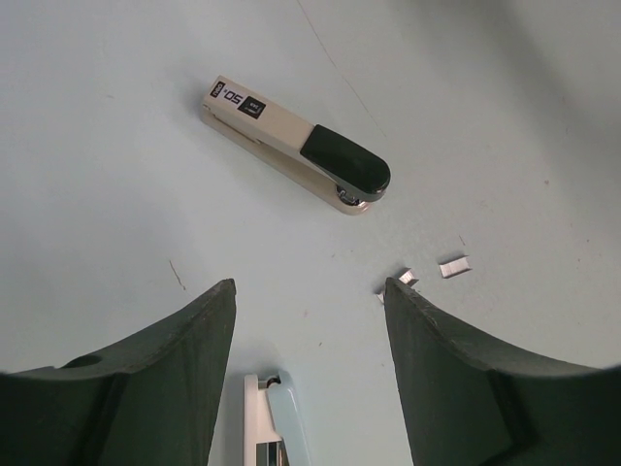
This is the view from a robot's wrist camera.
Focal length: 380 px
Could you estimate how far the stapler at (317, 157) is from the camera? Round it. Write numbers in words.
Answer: Ten inches.
